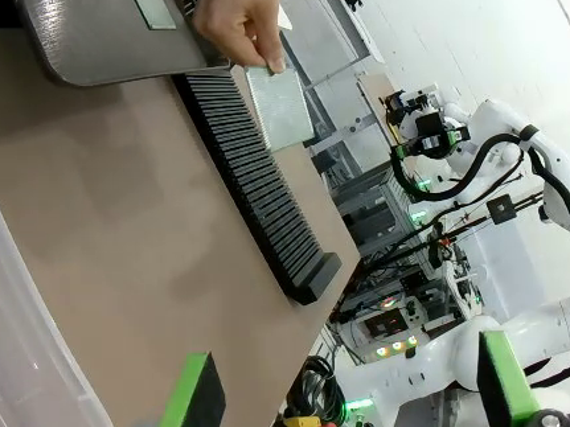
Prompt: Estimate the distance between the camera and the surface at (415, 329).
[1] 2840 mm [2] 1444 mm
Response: [1]

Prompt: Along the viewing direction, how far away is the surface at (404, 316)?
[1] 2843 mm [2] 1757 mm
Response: [1]

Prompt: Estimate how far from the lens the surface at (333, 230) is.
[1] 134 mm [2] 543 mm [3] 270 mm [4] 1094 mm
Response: [4]

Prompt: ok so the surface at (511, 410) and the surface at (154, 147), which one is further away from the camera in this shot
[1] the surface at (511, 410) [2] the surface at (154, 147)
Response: [2]

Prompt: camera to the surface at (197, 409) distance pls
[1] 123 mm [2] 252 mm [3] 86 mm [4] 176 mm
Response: [1]

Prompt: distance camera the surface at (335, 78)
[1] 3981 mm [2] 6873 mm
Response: [1]

